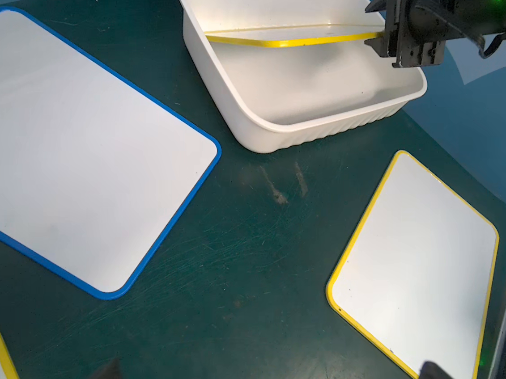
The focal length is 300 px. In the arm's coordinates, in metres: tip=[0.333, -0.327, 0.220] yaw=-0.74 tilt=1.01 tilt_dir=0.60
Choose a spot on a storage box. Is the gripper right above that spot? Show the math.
Storage box: pixel (307, 130)
Where the gripper would land: (189, 370)
Offset right in the image ~ 0.104 m
Offset up in the image ~ 0.236 m
Image right, in the arm's axes = (cos(yaw), sin(yaw)) = (cos(-0.74), sin(-0.74)) = (0.738, -0.674)
Image up, in the arm's axes = (-sin(yaw), cos(yaw)) = (0.674, 0.738)
Move = offset right * image right + offset up * image up = 0.104 * (0.738, -0.674) + 0.236 * (0.674, 0.738) = (0.236, 0.104) m
Goal = tip + move = (0.333, -0.327) + (0.236, 0.104) = (0.569, -0.223) m
Distance to move = sqrt(0.236**2 + 0.104**2) = 0.258 m
Lined up (within 0.02 m)? 0.258 >= 0.02, so no
